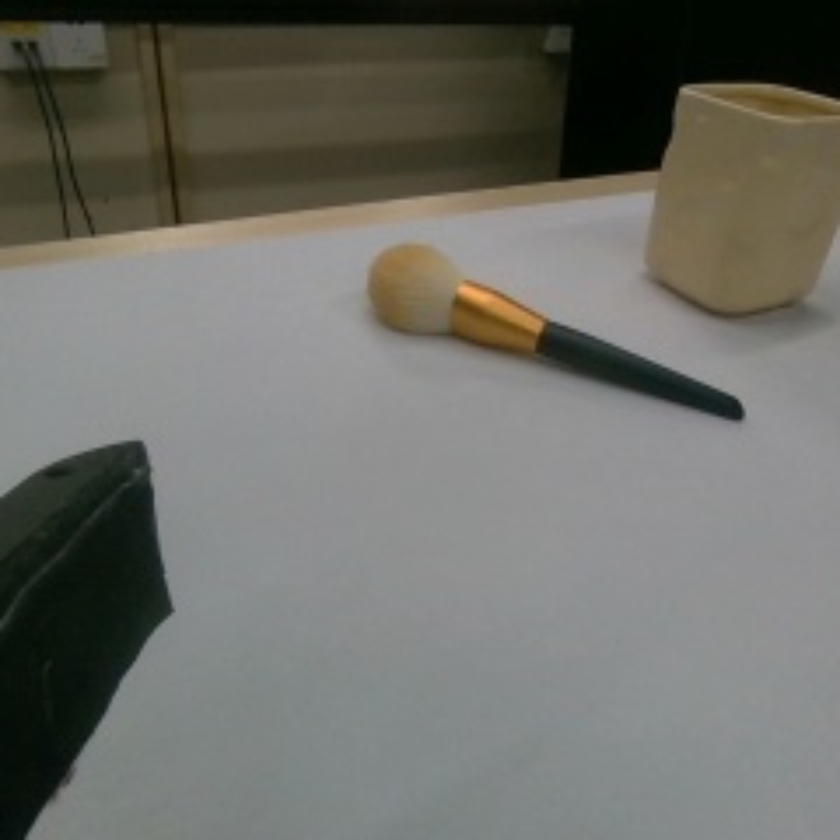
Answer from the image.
Input: Poking the beige square cup so it drifts toward the gold ferrule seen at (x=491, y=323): left or right side, as the camera sees it?
Output: Right.
Input: Would it be a mistake to describe the gold ferrule as being to the left of the beige square cup in this photo?
Output: No.
Input: Is it true that the part of the white wall socket plate seen at (x=71, y=43) is anywhere but the right half of the image?
Output: Yes.
